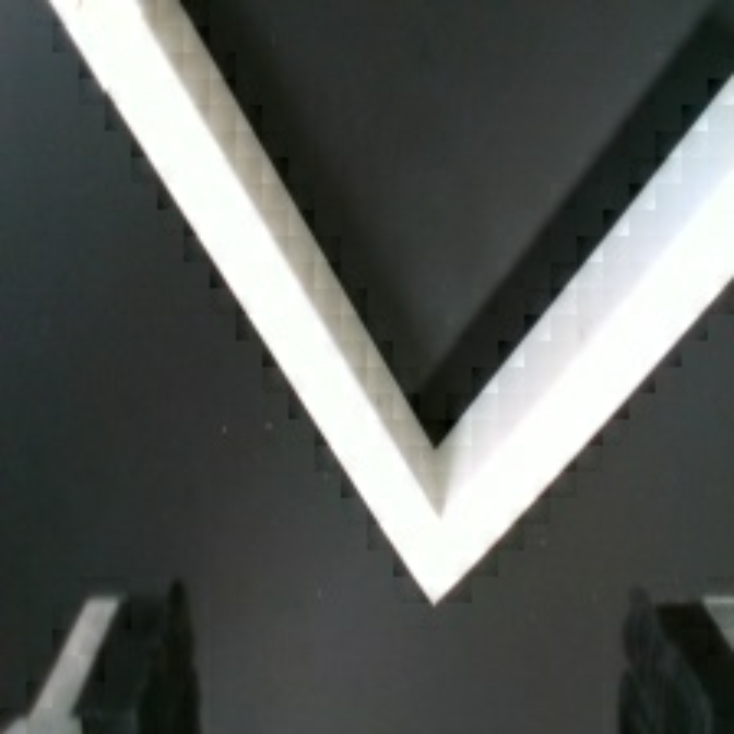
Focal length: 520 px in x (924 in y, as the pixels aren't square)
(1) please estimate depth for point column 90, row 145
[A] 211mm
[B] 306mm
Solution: A
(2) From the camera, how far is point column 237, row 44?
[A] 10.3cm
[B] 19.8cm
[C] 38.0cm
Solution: B
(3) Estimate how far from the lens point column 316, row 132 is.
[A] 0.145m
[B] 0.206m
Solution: B
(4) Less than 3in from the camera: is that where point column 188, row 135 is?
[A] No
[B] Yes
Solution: A
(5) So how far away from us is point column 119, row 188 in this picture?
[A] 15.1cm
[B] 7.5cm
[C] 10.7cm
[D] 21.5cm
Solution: D
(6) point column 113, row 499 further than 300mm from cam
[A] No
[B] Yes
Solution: A
